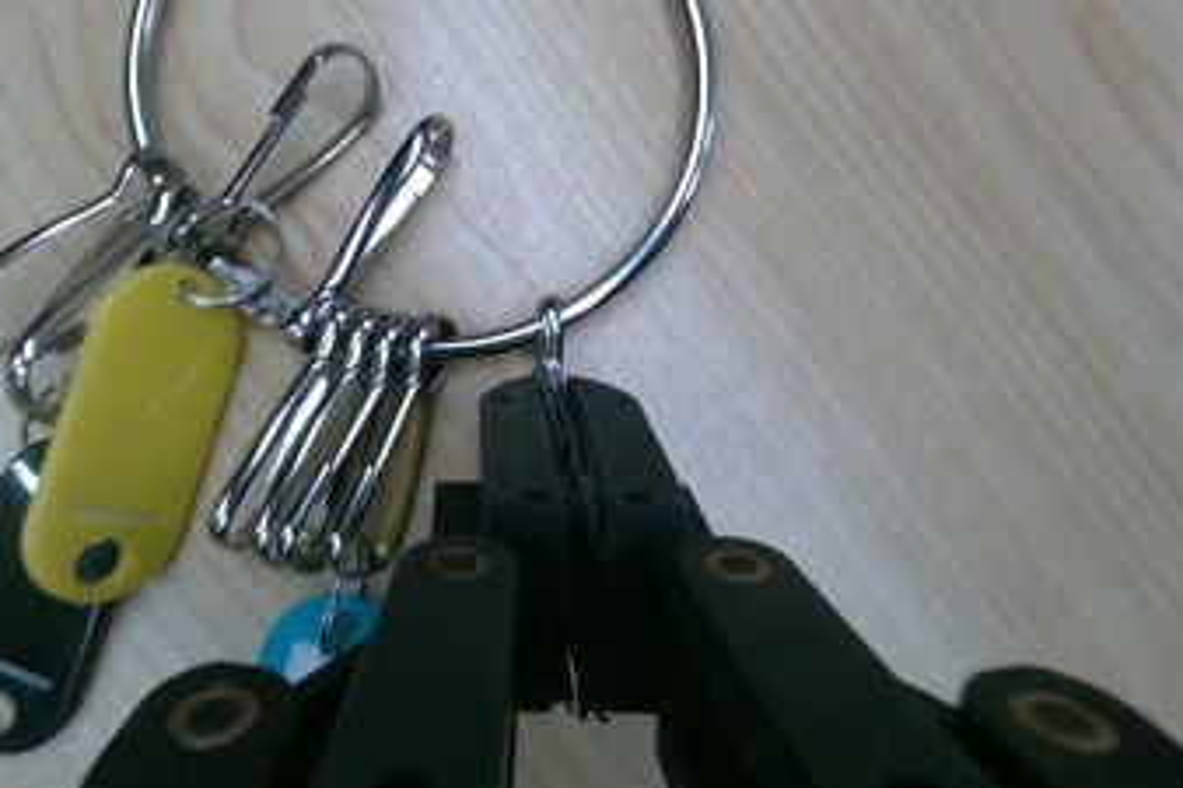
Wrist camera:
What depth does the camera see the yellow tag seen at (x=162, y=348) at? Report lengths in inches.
4.1 inches
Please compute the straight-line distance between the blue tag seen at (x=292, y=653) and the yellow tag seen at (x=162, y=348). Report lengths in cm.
4.7 centimeters
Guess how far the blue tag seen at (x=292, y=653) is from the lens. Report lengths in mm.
109 millimeters
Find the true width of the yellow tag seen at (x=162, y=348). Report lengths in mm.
19 millimeters
